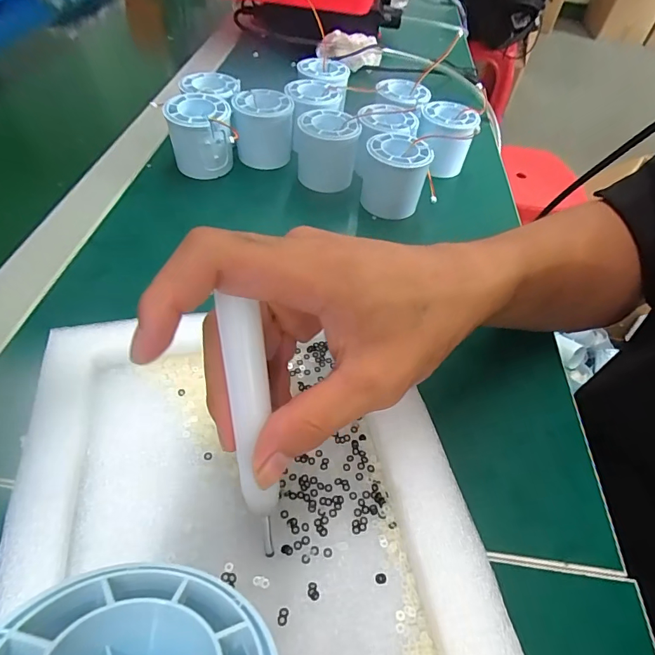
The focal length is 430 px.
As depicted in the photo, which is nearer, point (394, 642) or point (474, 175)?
point (394, 642)

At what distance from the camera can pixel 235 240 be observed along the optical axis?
13.8cm

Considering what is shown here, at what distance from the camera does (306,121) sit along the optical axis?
0.37m

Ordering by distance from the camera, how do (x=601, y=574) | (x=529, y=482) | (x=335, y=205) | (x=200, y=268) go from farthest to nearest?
(x=335, y=205) → (x=529, y=482) → (x=601, y=574) → (x=200, y=268)

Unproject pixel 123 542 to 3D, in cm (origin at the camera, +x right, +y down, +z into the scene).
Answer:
(-8.7, 9.2, 18.1)

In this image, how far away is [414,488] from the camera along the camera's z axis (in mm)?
191

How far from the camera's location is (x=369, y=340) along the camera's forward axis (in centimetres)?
15.7

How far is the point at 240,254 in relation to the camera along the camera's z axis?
5.41 inches

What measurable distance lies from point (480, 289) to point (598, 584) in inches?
6.01

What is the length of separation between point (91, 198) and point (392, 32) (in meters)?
0.53

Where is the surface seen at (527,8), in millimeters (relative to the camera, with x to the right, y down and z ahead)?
(625, -996, 1330)

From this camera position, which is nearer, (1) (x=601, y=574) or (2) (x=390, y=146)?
(1) (x=601, y=574)

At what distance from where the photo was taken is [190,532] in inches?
7.37

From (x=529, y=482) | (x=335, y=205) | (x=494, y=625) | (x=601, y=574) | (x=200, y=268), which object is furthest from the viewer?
(x=335, y=205)

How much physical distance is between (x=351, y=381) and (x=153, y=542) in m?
0.11

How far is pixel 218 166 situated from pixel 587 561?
38.6 centimetres

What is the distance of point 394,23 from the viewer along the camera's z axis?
2.047ft

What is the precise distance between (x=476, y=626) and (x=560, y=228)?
0.22 metres

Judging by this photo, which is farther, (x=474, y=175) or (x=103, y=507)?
(x=474, y=175)

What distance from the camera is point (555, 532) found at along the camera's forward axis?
215mm

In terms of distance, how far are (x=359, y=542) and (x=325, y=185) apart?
0.30 meters

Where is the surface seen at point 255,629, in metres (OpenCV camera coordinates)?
(-0.016, 0.066, 0.093)

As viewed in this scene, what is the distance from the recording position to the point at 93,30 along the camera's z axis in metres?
1.09
